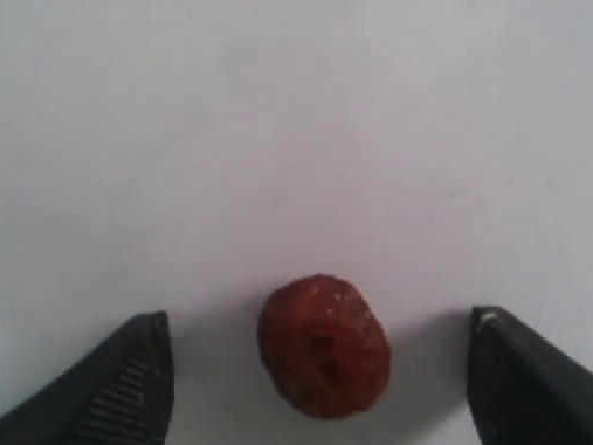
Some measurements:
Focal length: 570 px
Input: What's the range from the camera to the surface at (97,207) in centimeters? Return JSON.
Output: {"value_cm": 11.9}
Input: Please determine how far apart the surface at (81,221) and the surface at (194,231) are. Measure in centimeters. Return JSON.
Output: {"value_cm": 2.3}
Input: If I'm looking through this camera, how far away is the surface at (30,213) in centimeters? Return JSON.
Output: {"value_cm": 12.0}
